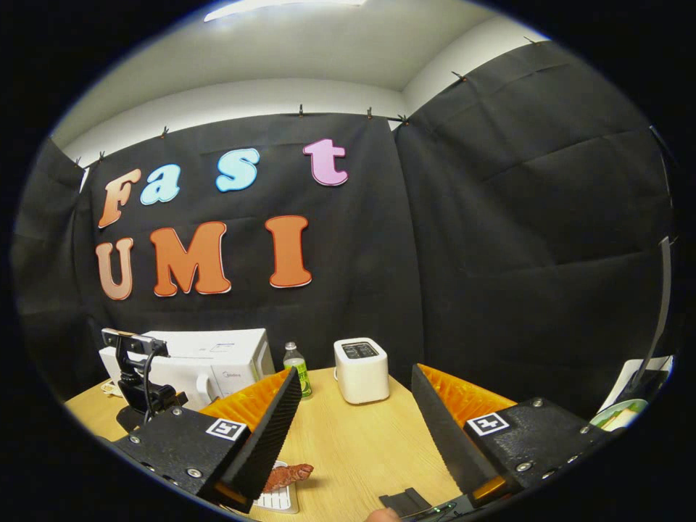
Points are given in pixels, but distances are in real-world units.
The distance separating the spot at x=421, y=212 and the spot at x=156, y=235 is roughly 1134 mm.
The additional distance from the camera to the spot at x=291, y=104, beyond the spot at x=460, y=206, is 328 mm.
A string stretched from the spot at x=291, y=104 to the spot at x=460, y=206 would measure 1211 mm.
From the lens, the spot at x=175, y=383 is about 305 mm away.
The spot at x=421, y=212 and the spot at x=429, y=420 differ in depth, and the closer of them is the spot at x=429, y=420.
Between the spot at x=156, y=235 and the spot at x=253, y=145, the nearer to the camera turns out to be the spot at x=156, y=235.
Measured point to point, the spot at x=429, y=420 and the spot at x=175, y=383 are 484 mm apart.
